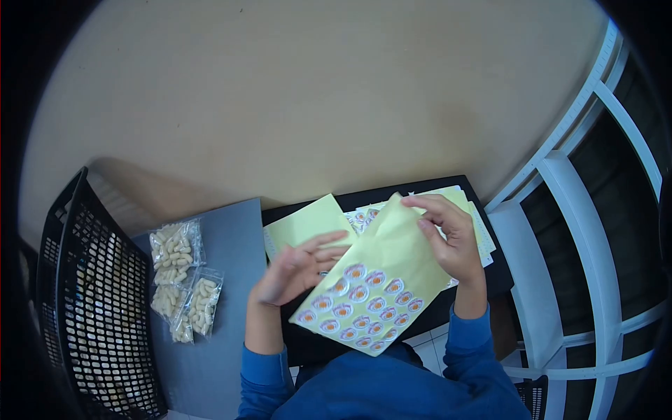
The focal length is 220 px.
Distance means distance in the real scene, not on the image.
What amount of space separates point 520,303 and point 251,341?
108.4 cm

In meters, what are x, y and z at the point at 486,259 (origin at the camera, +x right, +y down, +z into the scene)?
(0.387, 0.108, 0.505)

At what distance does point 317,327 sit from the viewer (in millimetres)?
265

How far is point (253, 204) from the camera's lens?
464mm

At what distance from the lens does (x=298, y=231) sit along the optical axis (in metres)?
0.507

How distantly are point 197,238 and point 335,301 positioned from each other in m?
0.349

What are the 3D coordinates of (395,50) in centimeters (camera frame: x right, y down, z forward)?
(15.2, -54.1, 51.4)

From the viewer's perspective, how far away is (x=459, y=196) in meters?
0.569

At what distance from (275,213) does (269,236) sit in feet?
0.210

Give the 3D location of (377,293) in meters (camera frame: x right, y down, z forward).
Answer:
(0.038, 0.095, 0.271)

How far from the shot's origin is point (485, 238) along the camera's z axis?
0.534 metres

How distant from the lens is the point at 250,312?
0.243m

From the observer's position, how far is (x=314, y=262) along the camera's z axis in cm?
27.6

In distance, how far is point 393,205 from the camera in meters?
0.242

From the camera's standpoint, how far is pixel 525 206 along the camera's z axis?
2.927 feet

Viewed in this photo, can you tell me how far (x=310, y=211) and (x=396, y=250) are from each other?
1.048 ft
